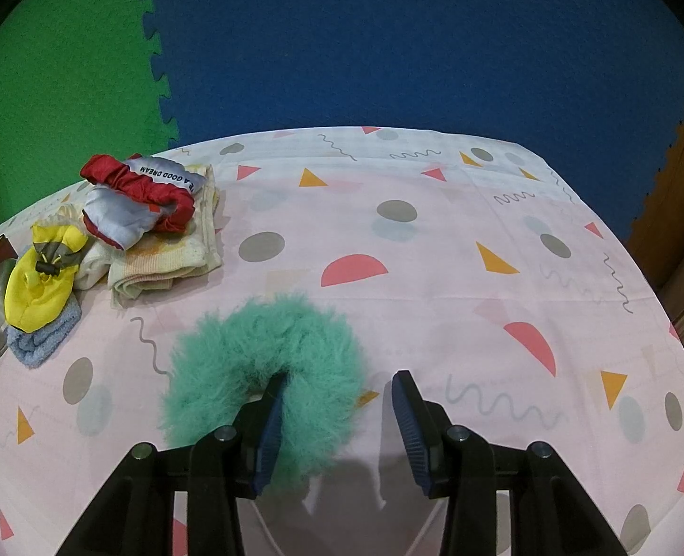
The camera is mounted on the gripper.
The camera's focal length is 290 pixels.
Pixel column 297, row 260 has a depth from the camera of 17.6 centimeters.
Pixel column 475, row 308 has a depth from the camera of 15.0 centimeters.
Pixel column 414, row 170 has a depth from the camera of 26.9 centimeters.
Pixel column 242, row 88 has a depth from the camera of 31.2 centimeters.
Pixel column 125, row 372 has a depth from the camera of 11.9 centimeters.
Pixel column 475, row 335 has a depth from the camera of 13.8 centimeters.
